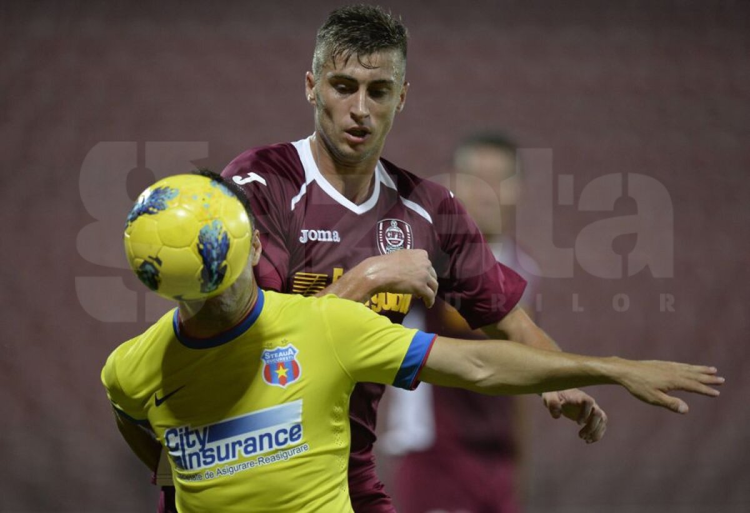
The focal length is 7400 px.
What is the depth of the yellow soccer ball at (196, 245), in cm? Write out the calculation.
Edge pixels: (123, 237), (252, 237)
Physical span: about 24.1 cm
Span in pixels = 252 - 123 = 129 px
Distance = focal length * physical span / span in pixels = 7400 * 24.1 / 129 = 1382.5 cm
